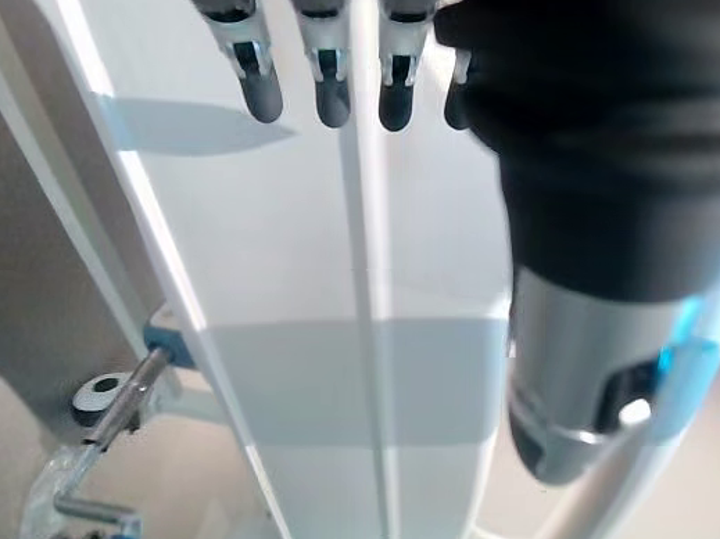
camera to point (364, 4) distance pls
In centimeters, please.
That's 16.3 cm.
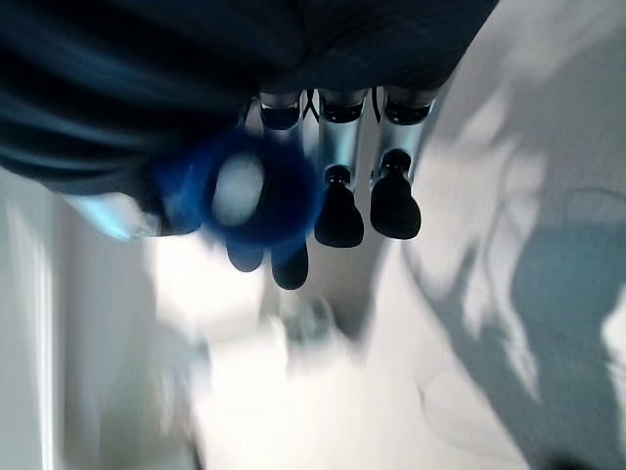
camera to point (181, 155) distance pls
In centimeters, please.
That's 7.3 cm.
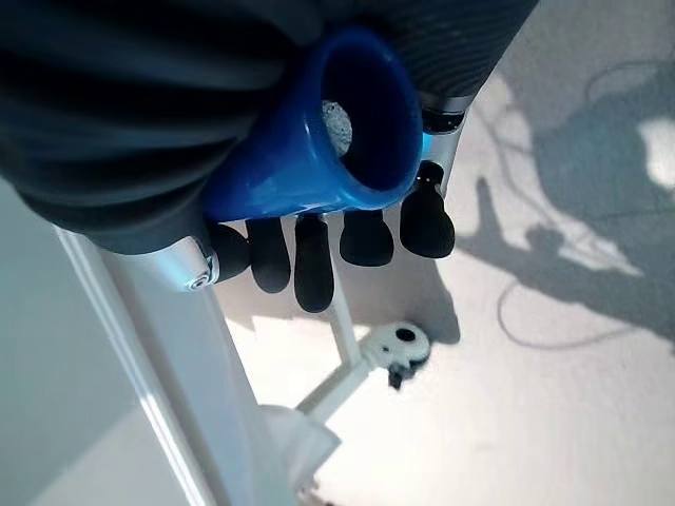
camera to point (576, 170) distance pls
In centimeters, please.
That's 45.0 cm.
